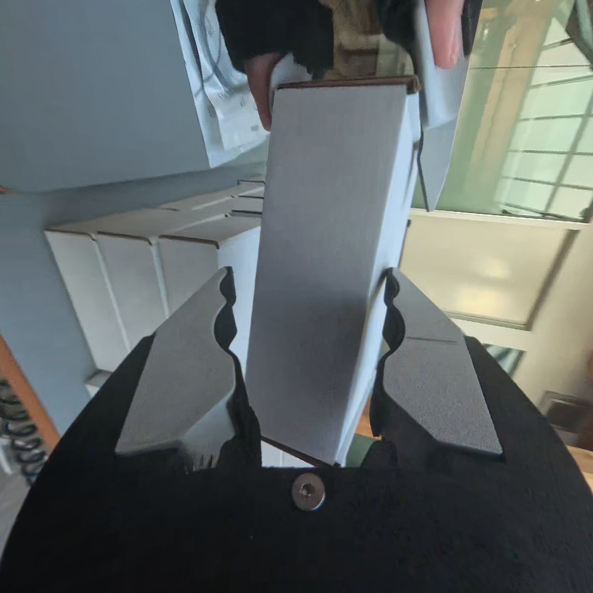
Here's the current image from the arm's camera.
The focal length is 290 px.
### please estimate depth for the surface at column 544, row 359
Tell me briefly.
Estimated at 253.2 cm.

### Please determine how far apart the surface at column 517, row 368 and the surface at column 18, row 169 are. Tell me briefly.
Best guess: 347.3 cm.

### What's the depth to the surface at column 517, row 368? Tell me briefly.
About 266.0 cm from the camera.

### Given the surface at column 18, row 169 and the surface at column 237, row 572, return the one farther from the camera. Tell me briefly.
That's the surface at column 18, row 169.

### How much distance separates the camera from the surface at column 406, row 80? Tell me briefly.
Its depth is about 10.0 cm.

